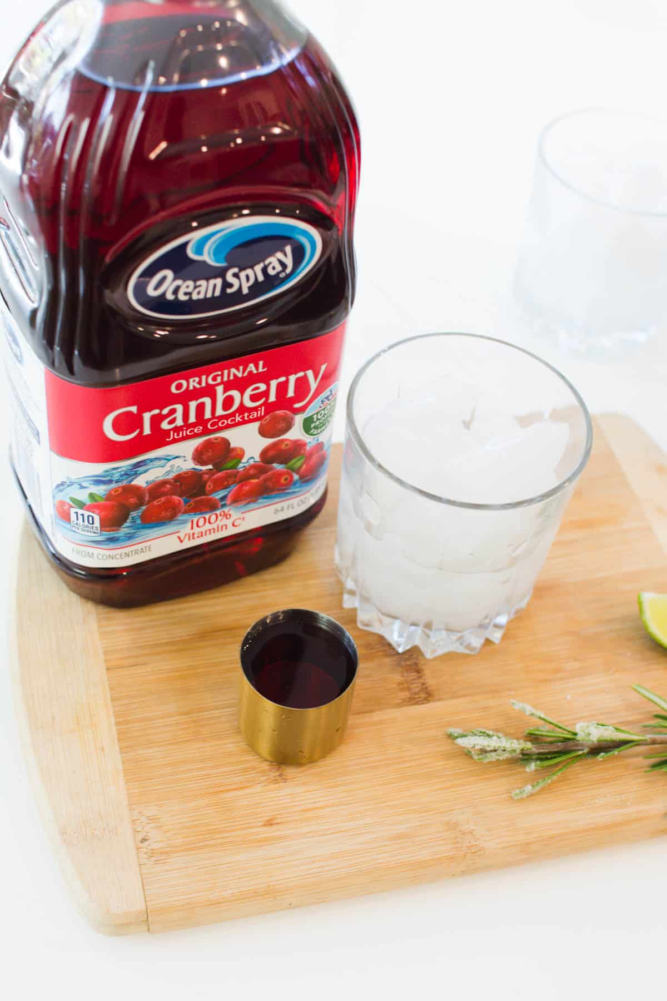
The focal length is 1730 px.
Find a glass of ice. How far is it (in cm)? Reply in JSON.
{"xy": [453, 486], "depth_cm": 59.4}
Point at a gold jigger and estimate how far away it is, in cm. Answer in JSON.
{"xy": [295, 685], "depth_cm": 58.8}
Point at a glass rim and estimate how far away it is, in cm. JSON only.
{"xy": [451, 500], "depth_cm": 56.5}
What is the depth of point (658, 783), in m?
0.595
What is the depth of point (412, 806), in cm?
58.1
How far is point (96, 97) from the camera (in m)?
0.502
